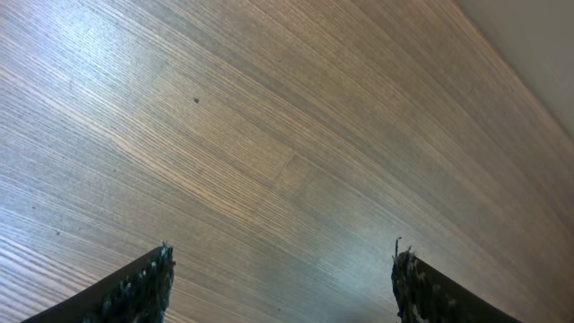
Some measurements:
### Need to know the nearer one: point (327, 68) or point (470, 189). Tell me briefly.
Of point (327, 68) and point (470, 189), the one in front from the camera's view is point (327, 68).

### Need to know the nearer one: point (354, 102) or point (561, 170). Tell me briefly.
Of point (354, 102) and point (561, 170), the one in front from the camera's view is point (354, 102).

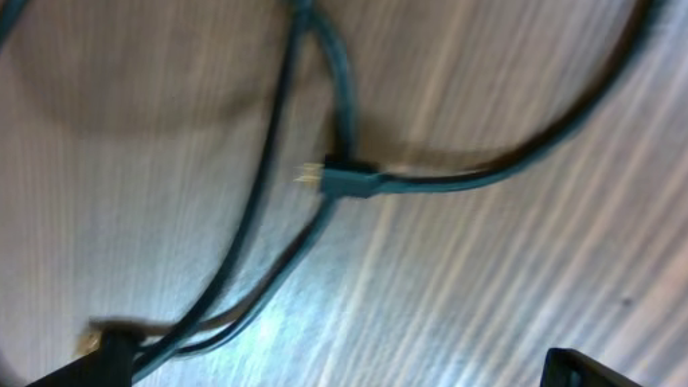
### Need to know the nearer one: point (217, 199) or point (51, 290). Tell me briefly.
Of point (217, 199) and point (51, 290), the one in front from the camera's view is point (217, 199).

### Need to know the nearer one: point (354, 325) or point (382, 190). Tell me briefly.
Of point (354, 325) and point (382, 190), the one in front from the camera's view is point (382, 190).

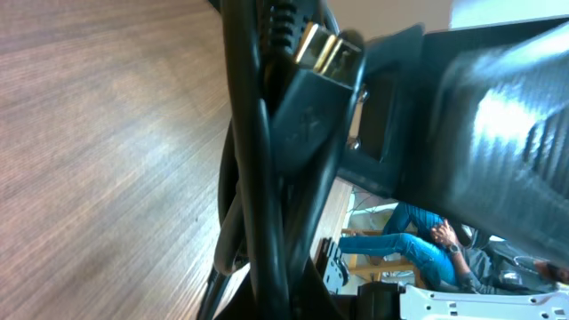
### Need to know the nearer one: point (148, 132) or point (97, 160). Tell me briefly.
Of point (148, 132) and point (97, 160), the one in front from the camera's view is point (97, 160).

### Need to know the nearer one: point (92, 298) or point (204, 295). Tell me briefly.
Of point (92, 298) and point (204, 295), the one in front from the camera's view is point (92, 298).

